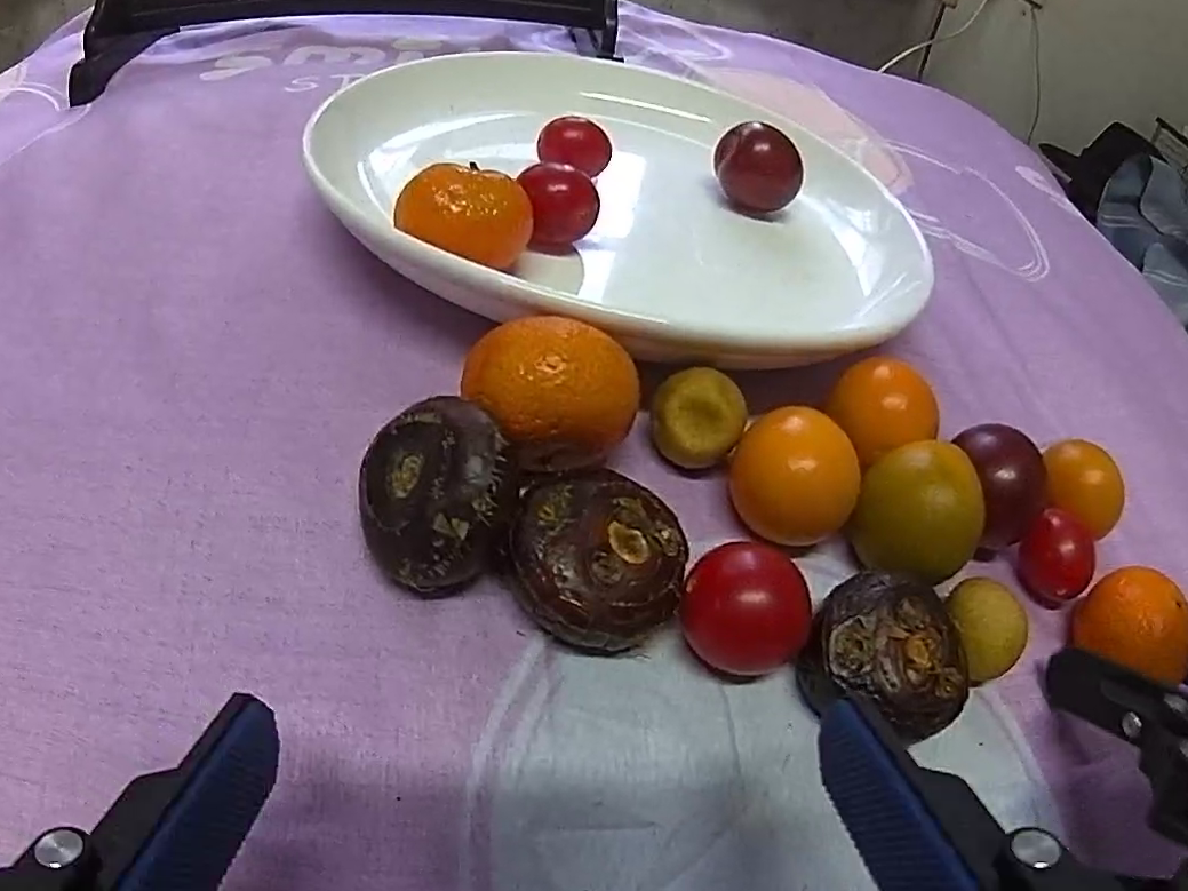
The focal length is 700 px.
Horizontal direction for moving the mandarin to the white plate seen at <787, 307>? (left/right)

right

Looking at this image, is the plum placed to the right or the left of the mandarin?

right

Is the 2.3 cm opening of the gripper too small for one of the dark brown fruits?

yes

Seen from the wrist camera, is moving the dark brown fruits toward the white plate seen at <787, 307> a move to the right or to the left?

right

